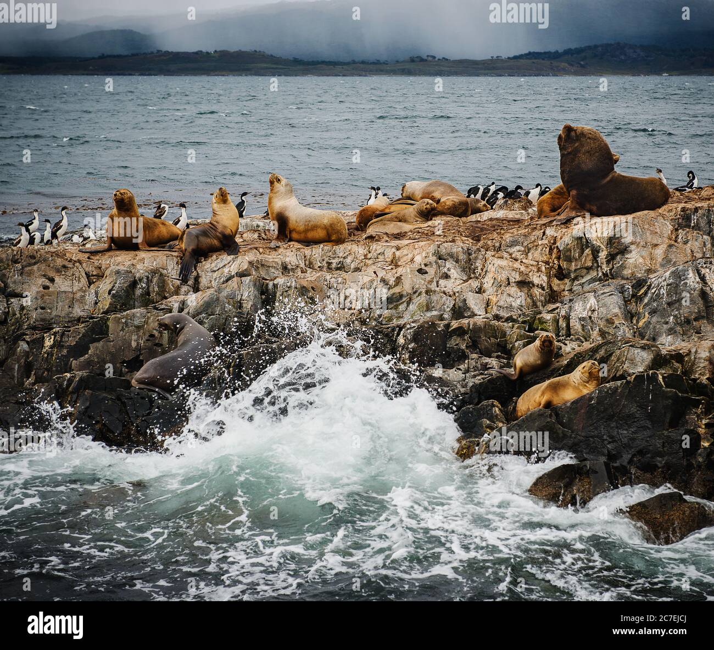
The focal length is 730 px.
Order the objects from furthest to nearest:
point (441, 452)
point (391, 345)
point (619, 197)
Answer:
1. point (619, 197)
2. point (391, 345)
3. point (441, 452)

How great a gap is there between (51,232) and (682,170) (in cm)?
2327

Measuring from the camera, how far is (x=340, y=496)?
7.88 m

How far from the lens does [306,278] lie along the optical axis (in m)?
11.5

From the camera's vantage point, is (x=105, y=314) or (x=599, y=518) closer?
(x=599, y=518)

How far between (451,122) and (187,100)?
102 feet

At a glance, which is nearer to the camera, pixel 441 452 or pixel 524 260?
pixel 441 452

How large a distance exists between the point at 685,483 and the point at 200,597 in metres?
4.87

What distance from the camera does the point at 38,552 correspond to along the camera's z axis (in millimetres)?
6816

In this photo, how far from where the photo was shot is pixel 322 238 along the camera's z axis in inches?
500

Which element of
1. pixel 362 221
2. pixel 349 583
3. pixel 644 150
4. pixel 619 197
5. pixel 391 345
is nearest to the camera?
pixel 349 583

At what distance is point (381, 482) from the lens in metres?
8.20

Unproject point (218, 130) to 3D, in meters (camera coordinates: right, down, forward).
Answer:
(-9.06, -12.69, 47.56)

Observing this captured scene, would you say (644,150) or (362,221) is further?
(644,150)

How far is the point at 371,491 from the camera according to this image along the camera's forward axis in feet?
26.2

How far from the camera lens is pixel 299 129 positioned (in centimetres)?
4719

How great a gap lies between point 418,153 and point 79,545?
3230cm

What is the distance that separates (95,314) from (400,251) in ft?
16.4

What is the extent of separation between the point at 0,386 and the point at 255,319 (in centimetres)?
367

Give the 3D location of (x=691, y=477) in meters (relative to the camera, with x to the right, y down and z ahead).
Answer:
(3.40, 1.55, 7.39)

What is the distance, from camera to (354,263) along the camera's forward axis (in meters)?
12.1

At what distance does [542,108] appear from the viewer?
58469 mm

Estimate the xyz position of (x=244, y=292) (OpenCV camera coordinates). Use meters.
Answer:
(-1.73, -0.50, 11.16)
